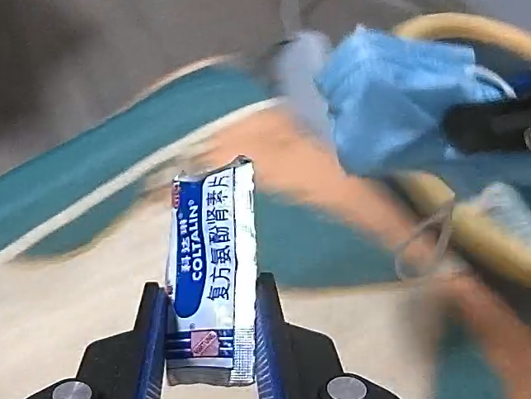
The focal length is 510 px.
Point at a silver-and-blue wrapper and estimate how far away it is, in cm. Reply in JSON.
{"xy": [213, 230], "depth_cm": 12.3}
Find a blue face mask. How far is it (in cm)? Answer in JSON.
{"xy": [387, 88], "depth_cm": 15.6}
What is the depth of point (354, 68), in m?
0.16
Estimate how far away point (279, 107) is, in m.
0.35
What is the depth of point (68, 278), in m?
0.26
